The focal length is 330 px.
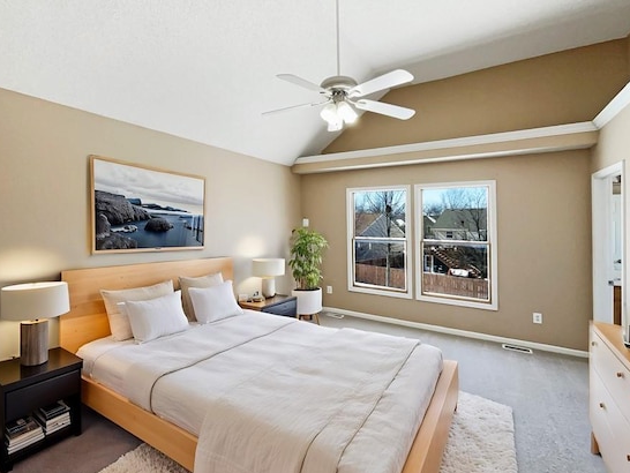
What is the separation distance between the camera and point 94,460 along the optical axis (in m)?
2.08

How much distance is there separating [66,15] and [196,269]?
2551mm

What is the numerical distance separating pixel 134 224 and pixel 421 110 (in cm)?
414

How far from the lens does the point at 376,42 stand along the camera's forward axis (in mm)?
3715

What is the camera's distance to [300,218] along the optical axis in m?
5.97

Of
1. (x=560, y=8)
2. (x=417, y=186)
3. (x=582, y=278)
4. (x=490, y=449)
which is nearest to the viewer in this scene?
(x=490, y=449)

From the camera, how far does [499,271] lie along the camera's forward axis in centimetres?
444

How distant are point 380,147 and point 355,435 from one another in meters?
4.46

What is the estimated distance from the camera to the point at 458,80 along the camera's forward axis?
4653 mm

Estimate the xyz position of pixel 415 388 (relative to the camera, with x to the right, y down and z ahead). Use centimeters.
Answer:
(61, 93, 202)

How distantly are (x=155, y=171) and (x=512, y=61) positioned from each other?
454 cm

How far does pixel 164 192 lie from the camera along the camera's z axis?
11.7 ft

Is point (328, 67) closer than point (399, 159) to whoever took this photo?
Yes

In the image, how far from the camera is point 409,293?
5.08m

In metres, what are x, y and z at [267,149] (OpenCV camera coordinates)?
(-0.72, -1.29, 4.84)

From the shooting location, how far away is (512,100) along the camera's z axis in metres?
4.33

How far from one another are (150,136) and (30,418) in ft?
8.82

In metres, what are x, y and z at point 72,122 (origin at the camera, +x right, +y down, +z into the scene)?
(-2.16, -1.01, 2.81)

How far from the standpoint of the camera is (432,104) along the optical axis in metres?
4.83

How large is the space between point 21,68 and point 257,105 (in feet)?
7.29

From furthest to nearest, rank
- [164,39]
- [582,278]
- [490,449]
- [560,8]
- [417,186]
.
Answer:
[417,186]
[582,278]
[560,8]
[164,39]
[490,449]

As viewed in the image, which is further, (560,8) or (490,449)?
(560,8)
